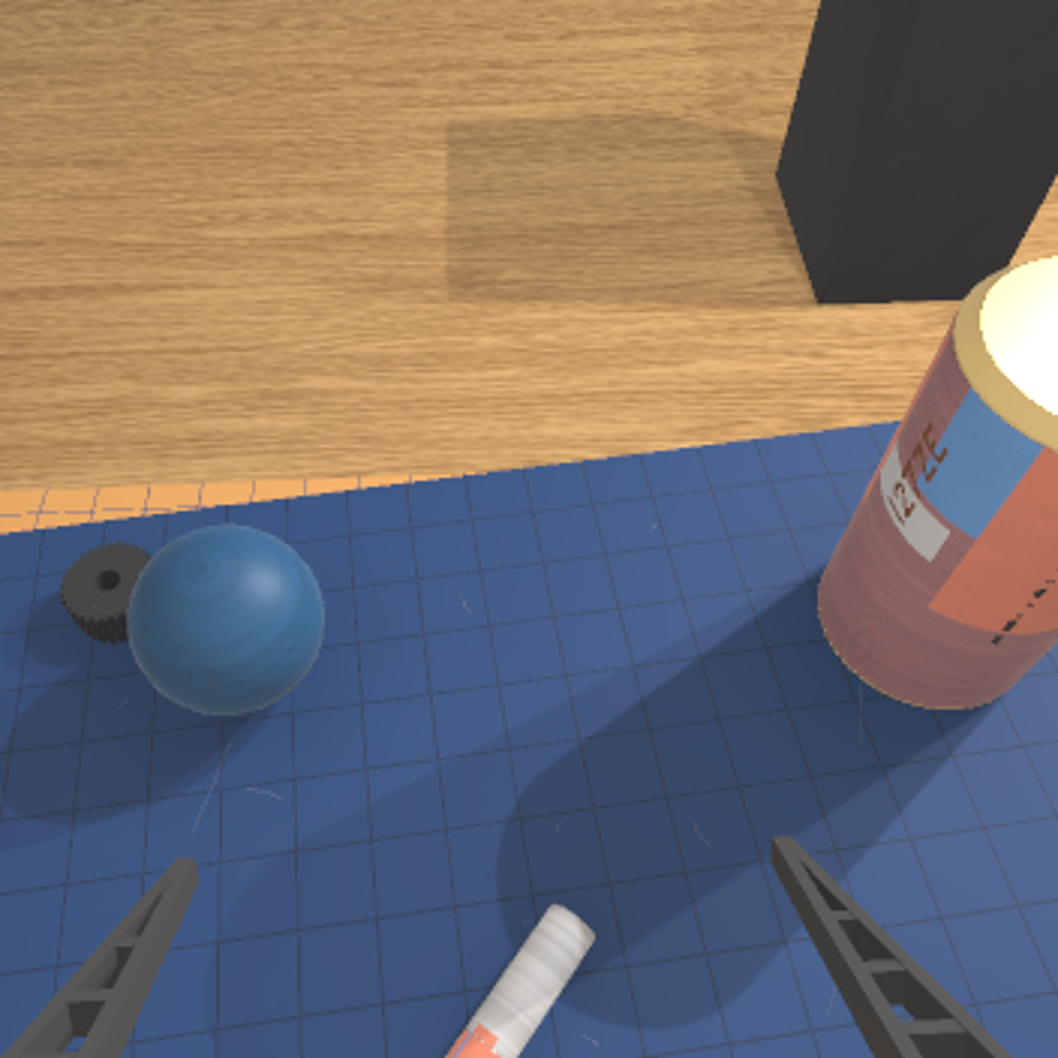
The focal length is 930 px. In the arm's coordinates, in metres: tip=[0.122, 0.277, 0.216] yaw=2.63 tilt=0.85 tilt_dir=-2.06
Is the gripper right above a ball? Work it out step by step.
Ball: at (226, 620)
Going straight down, the gripper lands at: (497, 988)
Error right in the picture ~ -0.069 m
Error up in the picture ~ 0.088 m
Picture right, in the arm's axes = (cos(yaw), sin(yaw)) = (cos(2.63), sin(2.63)) = (-0.872, 0.490)
Picture up, in the arm's axes = (-sin(yaw), cos(yaw)) = (-0.490, -0.872)
Move = error right * picture right + error up * picture up = -0.069 * (-0.872, 0.490) + 0.088 * (-0.490, -0.872) = (0.017, -0.111) m
Goal = tip + move = (0.122, 0.277) + (0.017, -0.111) = (0.139, 0.166) m
Distance to move = sqrt(0.017**2 + (-0.111)**2) = 0.112 m
Lined up (within 0.02 m)? 0.112 >= 0.02, so no
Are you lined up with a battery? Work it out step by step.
Battery: at (515, 1005)
Going straight down, the gripper lands at: (497, 988)
Error right in the picture ~ 0.005 m
Error up in the picture ~ -0.004 m
Picture right, in the arm's axes = (cos(yaw), sin(yaw)) = (cos(2.63), sin(2.63)) = (-0.872, 0.490)
Picture up, in the arm's axes = (-sin(yaw), cos(yaw)) = (-0.490, -0.872)
Move = error right * picture right + error up * picture up = 0.005 * (-0.872, 0.490) + (-0.004) * (-0.490, -0.872) = (-0.002, 0.006) m
Goal = tip + move = (0.122, 0.277) + (-0.002, 0.006) = (0.120, 0.283) m
Distance to move = sqrt((-0.002)**2 + 0.006**2) = 0.006 m
Lined up (within 0.02 m)? 0.006 < 0.02, so yes
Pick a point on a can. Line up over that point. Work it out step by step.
Can: at (1038, 470)
Going straight down, the gripper lands at: (497, 988)
Error right in the picture ~ 0.120 m
Error up in the picture ~ 0.082 m
Picture right, in the arm's axes = (cos(yaw), sin(yaw)) = (cos(2.63), sin(2.63)) = (-0.872, 0.490)
Picture up, in the arm's axes = (-sin(yaw), cos(yaw)) = (-0.490, -0.872)
Move = error right * picture right + error up * picture up = 0.120 * (-0.872, 0.490) + 0.082 * (-0.490, -0.872) = (-0.145, -0.013) m
Goal = tip + move = (0.122, 0.277) + (-0.145, -0.013) = (-0.023, 0.264) m
Distance to move = sqrt((-0.145)**2 + (-0.013)**2) = 0.146 m
Lined up already (within 0.02 m)? 0.146 >= 0.02, so no
